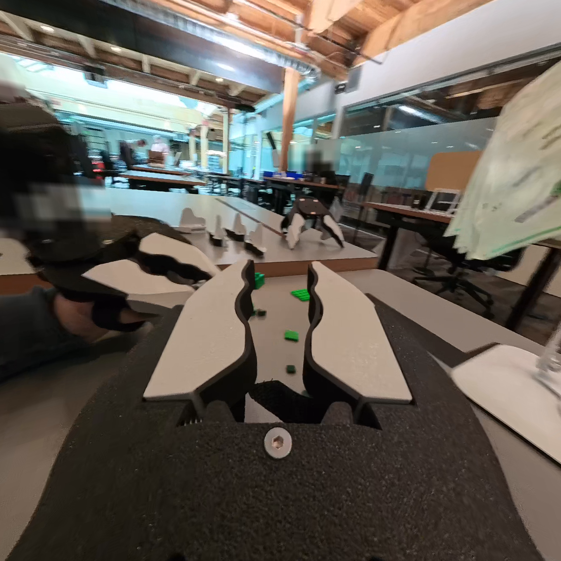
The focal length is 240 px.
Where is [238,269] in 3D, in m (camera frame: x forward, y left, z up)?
(0.114, 0.020, 0.005)

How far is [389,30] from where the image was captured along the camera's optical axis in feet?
12.796

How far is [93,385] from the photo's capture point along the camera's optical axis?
196 mm

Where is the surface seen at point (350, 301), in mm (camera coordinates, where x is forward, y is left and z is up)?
(96, -29, -9)

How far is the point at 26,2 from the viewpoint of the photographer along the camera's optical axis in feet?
9.777

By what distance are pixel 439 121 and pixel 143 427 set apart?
15.804ft

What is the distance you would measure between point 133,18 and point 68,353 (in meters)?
5.378

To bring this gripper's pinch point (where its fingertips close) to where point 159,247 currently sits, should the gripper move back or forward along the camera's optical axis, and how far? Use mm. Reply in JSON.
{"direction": "forward", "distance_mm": 52}

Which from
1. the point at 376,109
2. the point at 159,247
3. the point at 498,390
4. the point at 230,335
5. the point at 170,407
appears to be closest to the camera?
the point at 170,407

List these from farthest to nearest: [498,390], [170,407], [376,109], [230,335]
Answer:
[376,109] → [498,390] → [230,335] → [170,407]

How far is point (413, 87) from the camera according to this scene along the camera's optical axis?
373.9 cm

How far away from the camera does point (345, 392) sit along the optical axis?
6.4cm

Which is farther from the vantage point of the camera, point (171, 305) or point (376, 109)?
point (376, 109)

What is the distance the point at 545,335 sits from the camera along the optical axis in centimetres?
171.5

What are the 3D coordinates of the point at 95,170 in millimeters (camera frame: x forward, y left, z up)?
(3091, 2423, 1445)

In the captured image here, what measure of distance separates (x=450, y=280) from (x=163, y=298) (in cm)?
258.8

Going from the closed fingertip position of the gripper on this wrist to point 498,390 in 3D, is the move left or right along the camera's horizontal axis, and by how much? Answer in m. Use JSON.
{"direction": "right", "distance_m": 0.220}

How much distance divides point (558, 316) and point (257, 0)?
5757mm

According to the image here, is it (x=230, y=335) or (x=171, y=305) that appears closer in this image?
(x=230, y=335)

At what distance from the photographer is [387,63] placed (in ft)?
13.329

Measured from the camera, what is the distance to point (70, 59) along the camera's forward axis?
4727 mm

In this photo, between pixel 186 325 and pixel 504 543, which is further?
pixel 186 325

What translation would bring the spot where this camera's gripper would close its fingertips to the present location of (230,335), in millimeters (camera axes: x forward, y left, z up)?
(-64, 17, -28)

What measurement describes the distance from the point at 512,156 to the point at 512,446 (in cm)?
26.6

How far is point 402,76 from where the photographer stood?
12.636 feet

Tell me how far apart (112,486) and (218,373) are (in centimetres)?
3.0

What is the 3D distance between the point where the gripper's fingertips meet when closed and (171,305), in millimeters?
81
